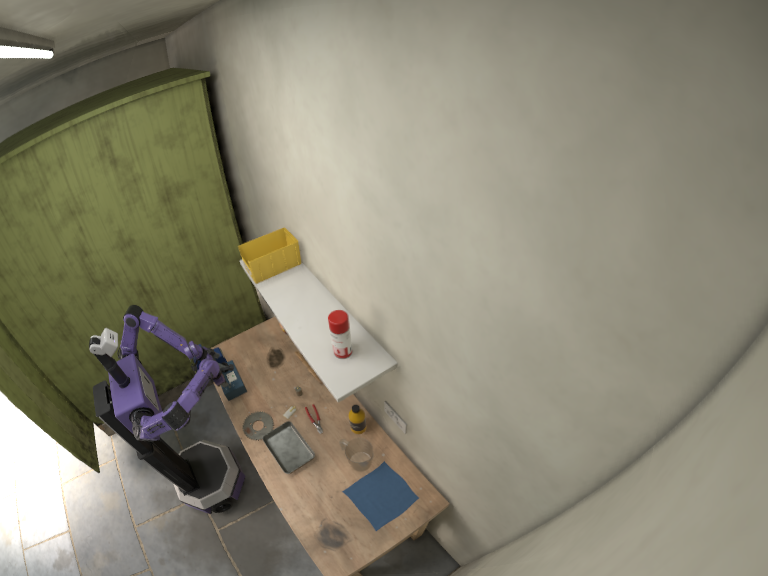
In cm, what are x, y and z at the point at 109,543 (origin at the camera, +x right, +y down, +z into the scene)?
(-202.5, 188.5, 166.3)

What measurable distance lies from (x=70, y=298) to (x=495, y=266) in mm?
2399

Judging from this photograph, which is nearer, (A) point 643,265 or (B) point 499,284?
(A) point 643,265

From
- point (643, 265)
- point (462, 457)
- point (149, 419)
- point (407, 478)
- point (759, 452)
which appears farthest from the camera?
point (407, 478)

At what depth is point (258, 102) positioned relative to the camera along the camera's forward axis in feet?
4.205

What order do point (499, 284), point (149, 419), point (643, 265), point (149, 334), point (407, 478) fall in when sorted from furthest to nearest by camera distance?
point (149, 334) > point (407, 478) > point (149, 419) > point (499, 284) > point (643, 265)

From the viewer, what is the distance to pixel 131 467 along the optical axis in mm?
2169

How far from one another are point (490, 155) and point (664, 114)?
0.291m

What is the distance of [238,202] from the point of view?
2323mm

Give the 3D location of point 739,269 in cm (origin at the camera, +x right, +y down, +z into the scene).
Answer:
(41.6, -2.2, 28.1)

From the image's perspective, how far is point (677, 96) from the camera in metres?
0.270

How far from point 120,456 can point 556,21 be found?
349.7 centimetres

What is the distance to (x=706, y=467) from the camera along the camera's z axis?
21.8 cm

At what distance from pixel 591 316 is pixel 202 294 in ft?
8.000

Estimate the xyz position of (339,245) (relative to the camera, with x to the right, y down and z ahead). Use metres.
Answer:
(-0.147, -0.140, 1.190)

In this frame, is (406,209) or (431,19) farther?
(406,209)

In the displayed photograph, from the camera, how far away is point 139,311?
1.448 m

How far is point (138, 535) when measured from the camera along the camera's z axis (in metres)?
1.774

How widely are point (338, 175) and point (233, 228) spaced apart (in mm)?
1521

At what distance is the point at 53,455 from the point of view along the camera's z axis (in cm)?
208.3

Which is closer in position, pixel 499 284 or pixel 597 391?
pixel 597 391

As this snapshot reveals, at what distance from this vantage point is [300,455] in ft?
5.076

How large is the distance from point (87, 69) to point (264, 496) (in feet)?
15.280
